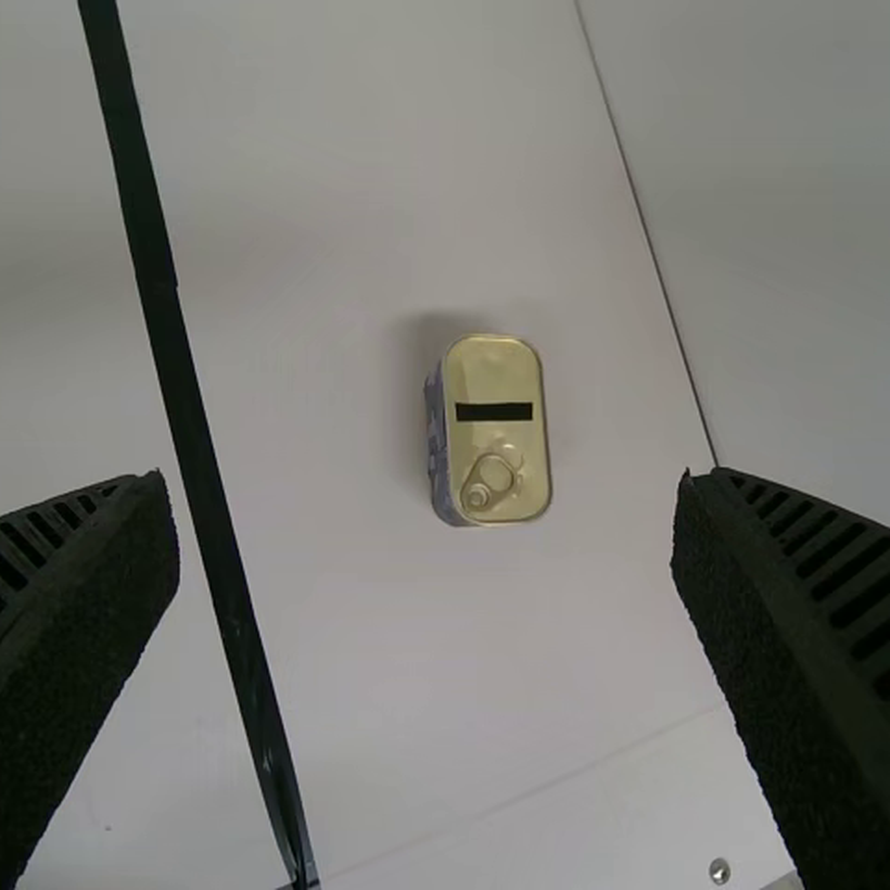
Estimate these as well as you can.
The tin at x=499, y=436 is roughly 6 cm across.
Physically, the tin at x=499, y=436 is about 10 cm in length.
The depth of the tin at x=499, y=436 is 38 cm.
